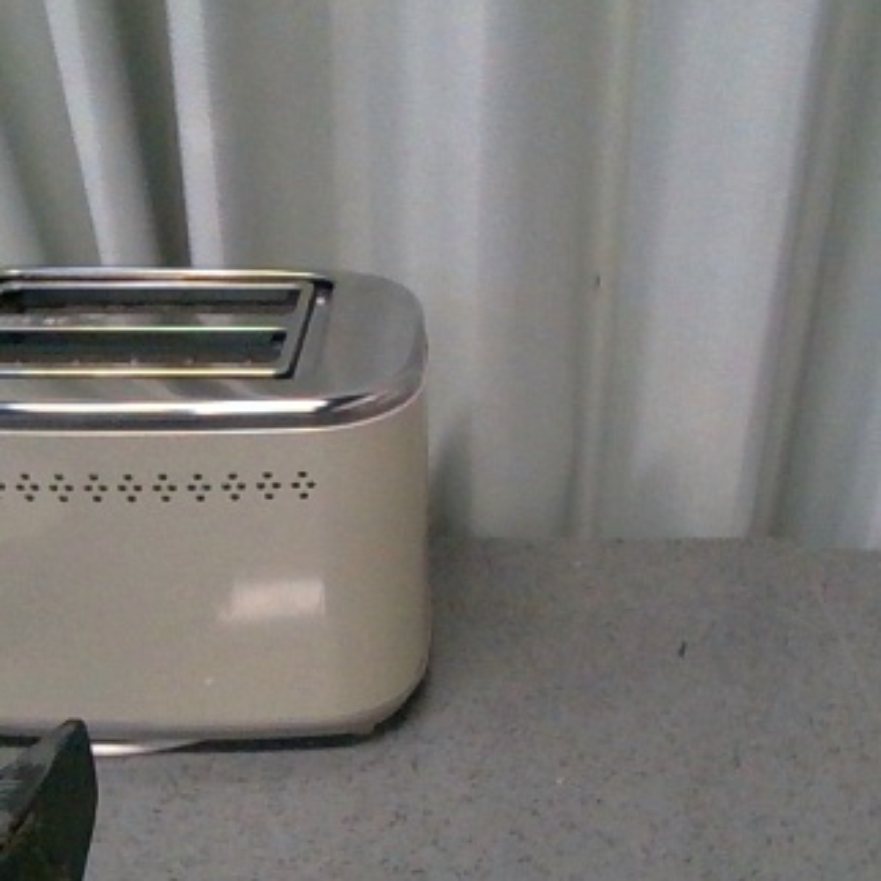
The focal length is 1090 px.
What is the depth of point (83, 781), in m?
0.097
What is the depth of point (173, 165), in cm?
59.6
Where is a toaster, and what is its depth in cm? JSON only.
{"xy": [135, 492], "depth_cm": 42.1}
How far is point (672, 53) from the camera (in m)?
0.556
